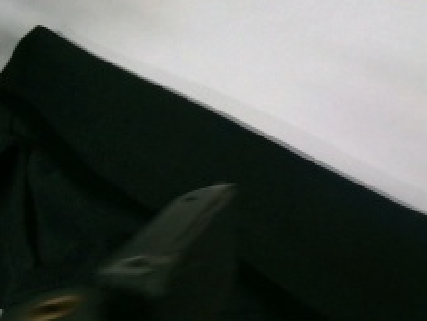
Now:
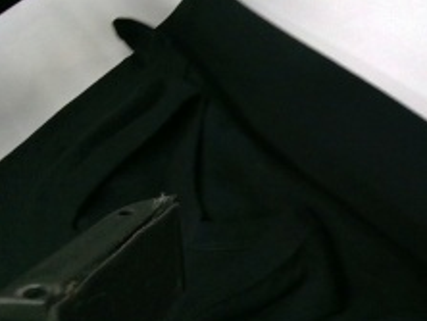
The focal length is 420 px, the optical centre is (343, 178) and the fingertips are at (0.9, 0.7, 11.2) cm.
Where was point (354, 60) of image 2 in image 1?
[184, 82]
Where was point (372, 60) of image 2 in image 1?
[201, 79]
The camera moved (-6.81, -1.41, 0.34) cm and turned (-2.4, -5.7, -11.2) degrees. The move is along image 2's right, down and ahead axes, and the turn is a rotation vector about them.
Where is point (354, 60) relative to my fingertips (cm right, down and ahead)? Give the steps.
Same point in image 1: (184, 82)
Lens distortion: small
With the camera's turn undone = (184, 82) rotated by (2.4, 5.7, 11.2) degrees = (251, 42)
Disparity in x = 251 - 354 = -103 px
Pixels from centre = 251 - 343 = -92 px
Depth = (focal length * move right - pixels from centre * move ahead) / disparity = (420 * (-6.81) - (-92) * 0.34) / (-103) = (-2860.2 - (-31.28)) / (-103) = -2828.92 / (-103) = 27.5 cm
Right of the camera = (x - centre x) * depth / focal length = (354 - 343) * 27.5 / 420 = 0.7 cm
Down from the camera = (y - centre y) * depth / focal length = (60 - 178) * 27.5 / 420 = -7.7 cm
From the fingertips = (right, down, depth) - fingertips = (0.7, -7.7, 27.5) - (0.9, 0.7, 11.2) = (-0.2, -8.4, 16.3) cm
Between the fingers? no
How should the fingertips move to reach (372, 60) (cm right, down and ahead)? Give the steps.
Same point in image 1: (201, 79)
Lens distortion: small
With the camera's turn undone = (201, 79) rotated by (2.4, 5.7, 11.2) degrees = (268, 42)
Disparity in x = 268 - 372 = -104 px
Pixels from centre = 268 - 343 = -75 px
Depth = (focal length * move right - pixels from centre * move ahead) / disparity = (420 * (-6.81) - (-75) * 0.34) / (-104) = (-2860.2 - (-25.5)) / (-104) = -2834.7 / (-104) = 27.3 cm
Right of the camera = (x - centre x) * depth / focal length = (372 - 343) * 27.3 / 420 = 1.9 cm
Down from the camera = (y - centre y) * depth / focal length = (60 - 178) * 27.3 / 420 = -7.7 cm
From the fingertips = (right, down, depth) - fingertips = (1.9, -7.7, 27.3) - (0.9, 0.7, 11.2) = (1.0, -8.4, 16.1) cm
Between the fingers? no
